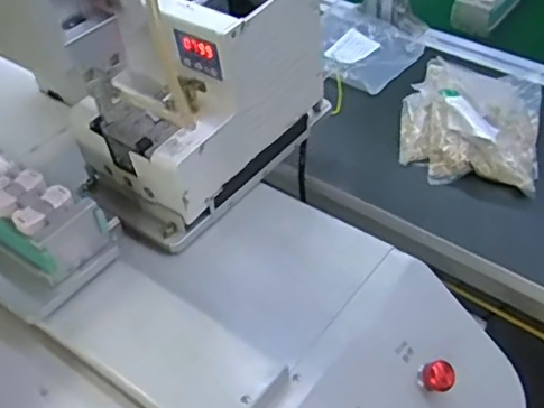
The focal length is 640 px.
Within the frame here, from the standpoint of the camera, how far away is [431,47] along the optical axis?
0.883 meters

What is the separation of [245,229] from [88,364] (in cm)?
17.1

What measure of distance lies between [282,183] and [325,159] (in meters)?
0.060

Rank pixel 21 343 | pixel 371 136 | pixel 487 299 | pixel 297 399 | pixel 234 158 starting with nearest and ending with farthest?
pixel 297 399, pixel 21 343, pixel 234 158, pixel 487 299, pixel 371 136

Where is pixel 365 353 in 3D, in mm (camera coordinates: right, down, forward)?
(72, 115, 482)

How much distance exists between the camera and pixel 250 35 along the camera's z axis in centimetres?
50.1

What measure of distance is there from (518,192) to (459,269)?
0.106 metres

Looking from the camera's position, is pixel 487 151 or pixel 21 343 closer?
pixel 21 343

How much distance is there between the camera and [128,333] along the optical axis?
18.23 inches

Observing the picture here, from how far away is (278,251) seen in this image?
0.535 metres

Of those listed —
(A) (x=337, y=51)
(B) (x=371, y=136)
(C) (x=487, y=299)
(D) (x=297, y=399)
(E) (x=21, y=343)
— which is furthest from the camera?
(A) (x=337, y=51)

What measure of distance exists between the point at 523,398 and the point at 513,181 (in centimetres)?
24.1

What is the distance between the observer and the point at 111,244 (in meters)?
0.516

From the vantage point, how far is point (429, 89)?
732 mm

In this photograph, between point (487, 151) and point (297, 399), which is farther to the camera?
point (487, 151)

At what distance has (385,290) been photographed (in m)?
0.510

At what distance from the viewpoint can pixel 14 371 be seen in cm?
48.0

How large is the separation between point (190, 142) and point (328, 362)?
7.96 inches

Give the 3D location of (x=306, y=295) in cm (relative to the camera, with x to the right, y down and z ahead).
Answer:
(2.8, 7.3, 50.2)

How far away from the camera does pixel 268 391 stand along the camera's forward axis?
43.9 cm

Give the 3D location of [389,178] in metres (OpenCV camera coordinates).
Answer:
(0.130, -0.027, 0.694)

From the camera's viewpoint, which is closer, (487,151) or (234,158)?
(234,158)

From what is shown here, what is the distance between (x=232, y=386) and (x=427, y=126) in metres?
0.405
